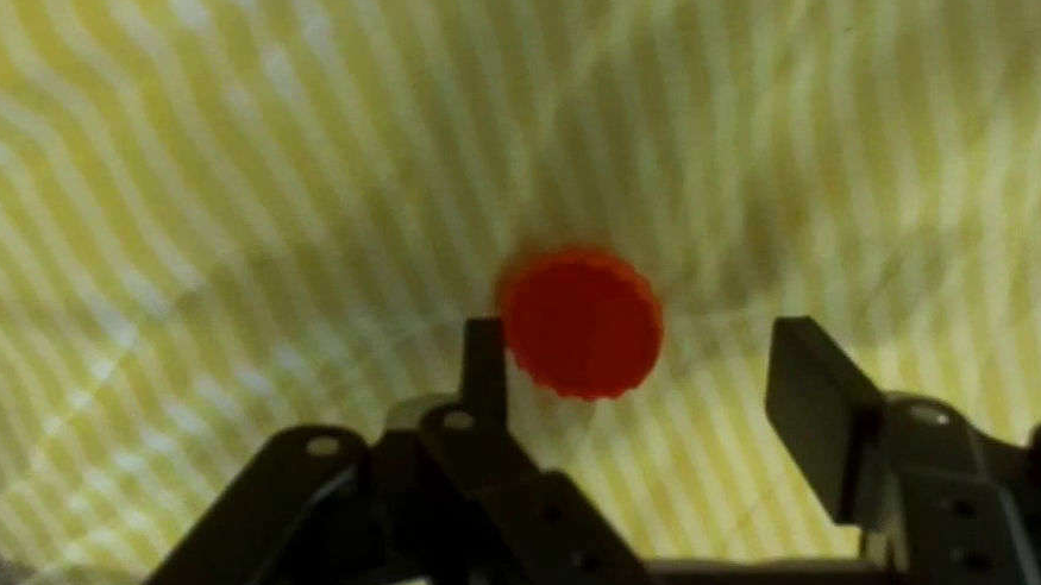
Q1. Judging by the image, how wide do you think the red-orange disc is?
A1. 30 mm

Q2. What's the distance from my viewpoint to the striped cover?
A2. 139 mm

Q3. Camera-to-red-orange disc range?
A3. 162 mm

